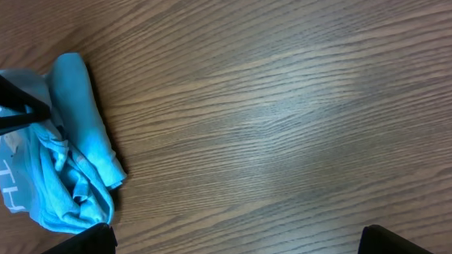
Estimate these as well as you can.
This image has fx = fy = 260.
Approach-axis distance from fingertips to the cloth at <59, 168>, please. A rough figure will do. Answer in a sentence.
That'd be 19 cm.
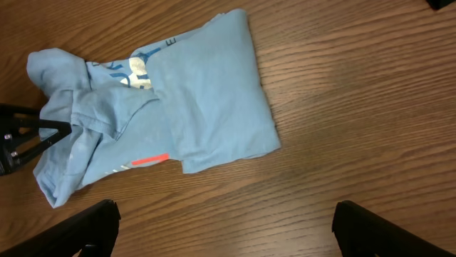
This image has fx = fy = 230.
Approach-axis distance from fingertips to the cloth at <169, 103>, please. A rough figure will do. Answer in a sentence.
That'd be 21 cm.
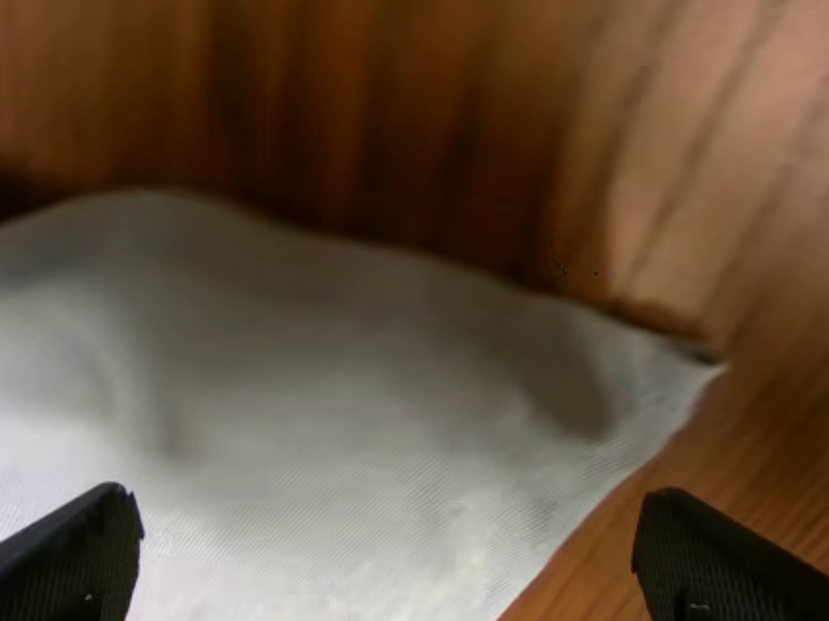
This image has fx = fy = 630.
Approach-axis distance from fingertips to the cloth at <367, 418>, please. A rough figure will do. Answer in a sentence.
That'd be 2 cm.
